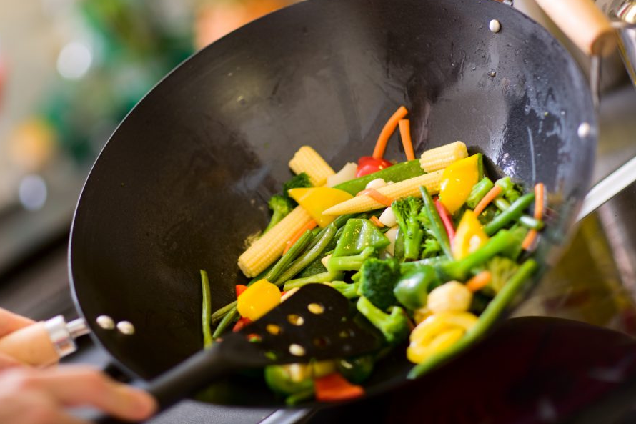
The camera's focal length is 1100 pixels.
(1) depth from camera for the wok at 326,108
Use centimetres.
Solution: 79.4 centimetres
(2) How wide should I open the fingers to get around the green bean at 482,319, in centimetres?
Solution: 0.8 centimetres
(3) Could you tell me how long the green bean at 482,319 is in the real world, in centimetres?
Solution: 9.0 centimetres
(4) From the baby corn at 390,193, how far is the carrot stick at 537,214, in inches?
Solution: 4.6 inches
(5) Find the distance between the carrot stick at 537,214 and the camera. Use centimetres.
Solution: 63.0 centimetres
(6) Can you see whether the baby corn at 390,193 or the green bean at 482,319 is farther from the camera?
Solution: The baby corn
